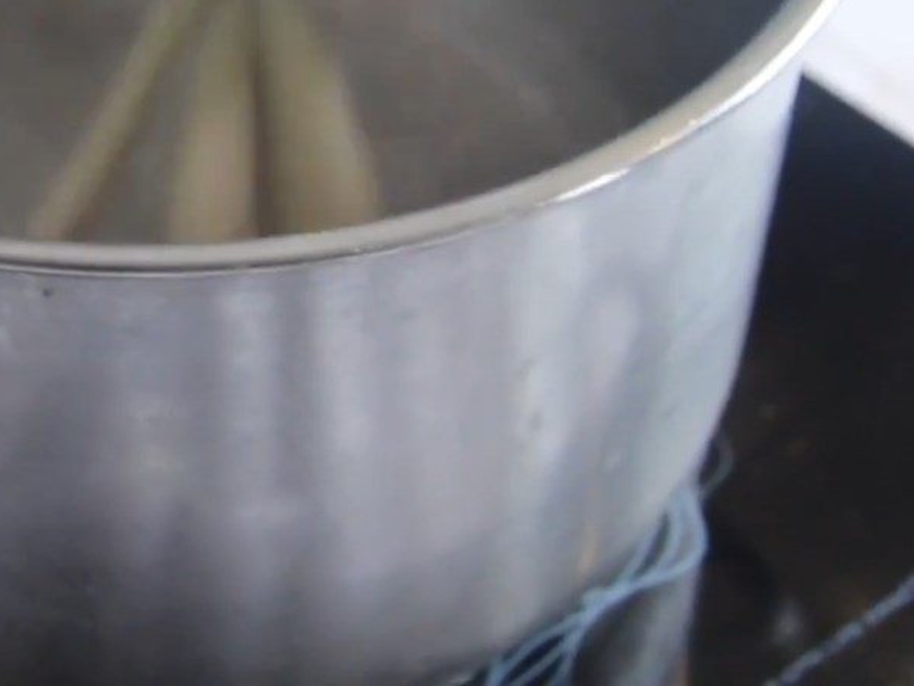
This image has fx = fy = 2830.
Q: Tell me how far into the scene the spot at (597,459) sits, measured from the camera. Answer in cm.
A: 51.7 centimeters.
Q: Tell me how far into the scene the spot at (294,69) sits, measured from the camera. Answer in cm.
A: 59.2 centimeters.
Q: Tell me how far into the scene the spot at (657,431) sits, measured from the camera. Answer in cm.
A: 53.0 centimeters.
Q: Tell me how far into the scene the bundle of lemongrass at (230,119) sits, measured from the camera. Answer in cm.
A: 58.2 centimeters.
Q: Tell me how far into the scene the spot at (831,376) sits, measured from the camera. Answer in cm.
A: 64.3 centimeters.
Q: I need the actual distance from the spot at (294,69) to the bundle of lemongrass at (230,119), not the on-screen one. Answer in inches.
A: That's roughly 0.8 inches.
